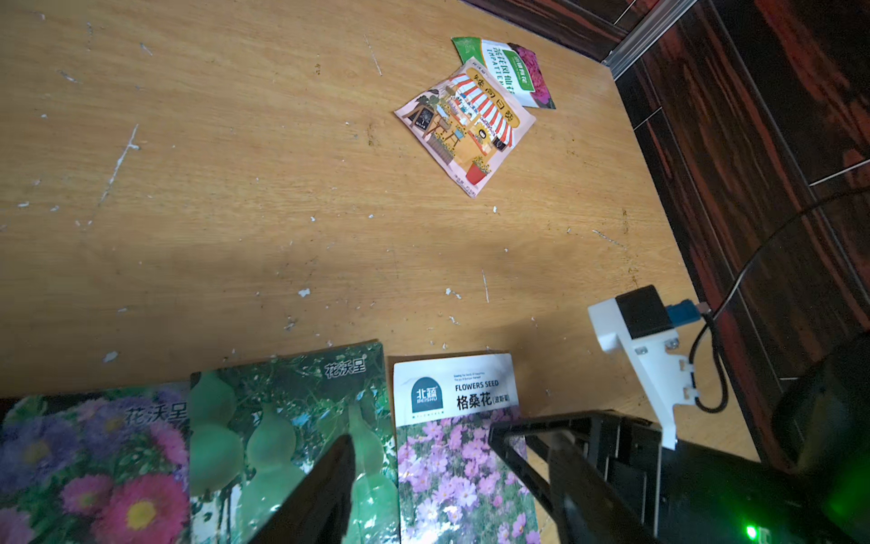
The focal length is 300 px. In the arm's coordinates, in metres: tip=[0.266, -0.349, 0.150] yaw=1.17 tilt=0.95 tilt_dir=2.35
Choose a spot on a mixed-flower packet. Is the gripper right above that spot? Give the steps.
Mixed-flower packet: pixel (463, 495)
Where the gripper would land: (351, 426)
Offset right in the image ~ 0.086 m
Offset up in the image ~ -0.045 m
Image right, in the arm's axes = (cos(yaw), sin(yaw)) = (cos(1.17), sin(1.17)) = (0.390, 0.921)
Image up, in the arm's axes = (-sin(yaw), cos(yaw)) = (-0.921, 0.390)
Move = offset right * image right + offset up * image up = 0.086 * (0.390, 0.921) + (-0.045) * (-0.921, 0.390) = (0.075, 0.062) m
Target = tip + move = (0.266, -0.349) + (0.075, 0.062) = (0.341, -0.287) m
Length of the move = sqrt(0.075**2 + 0.062**2) = 0.097 m
Lined up (within 0.02 m)? 0.097 >= 0.02, so no
